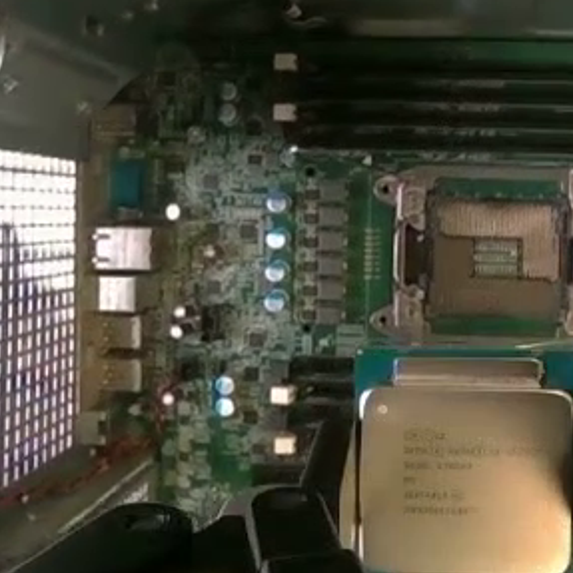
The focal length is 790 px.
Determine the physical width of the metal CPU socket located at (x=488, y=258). 54 mm
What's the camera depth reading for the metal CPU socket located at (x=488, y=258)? 330 mm
